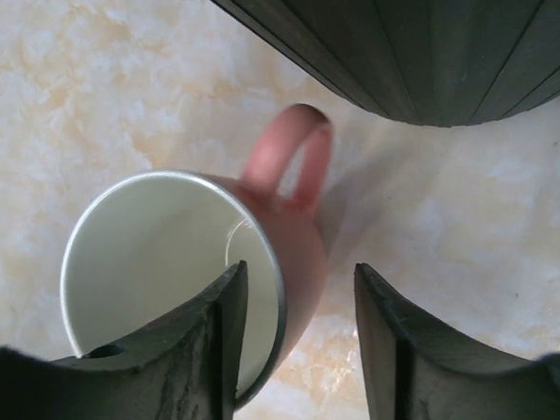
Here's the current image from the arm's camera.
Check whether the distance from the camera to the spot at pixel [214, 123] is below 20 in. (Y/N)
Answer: Y
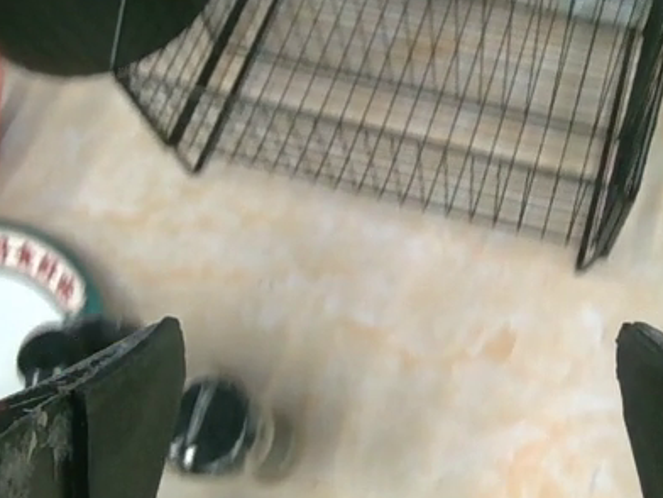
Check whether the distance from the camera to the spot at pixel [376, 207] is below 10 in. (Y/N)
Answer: N
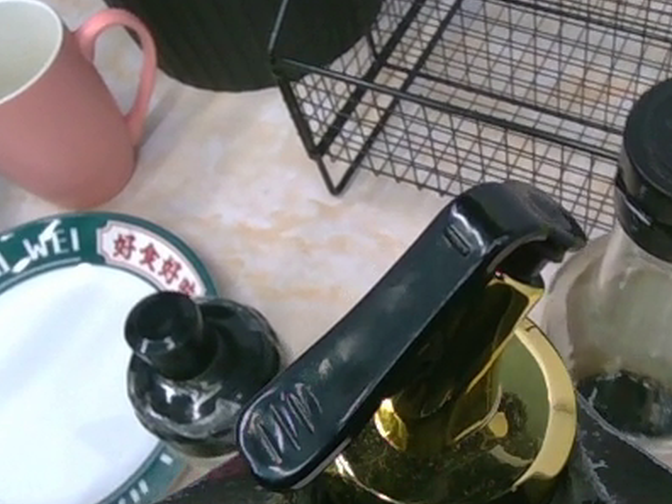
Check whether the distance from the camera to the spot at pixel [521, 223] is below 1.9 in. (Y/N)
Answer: N
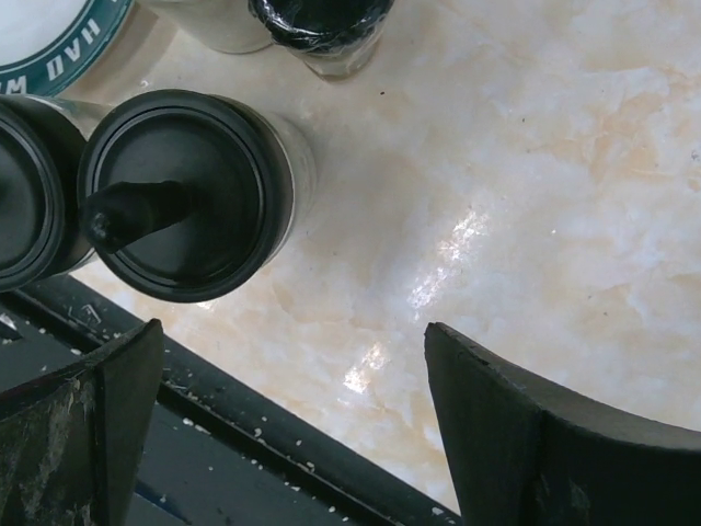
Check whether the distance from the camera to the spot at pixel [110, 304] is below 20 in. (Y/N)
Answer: Y
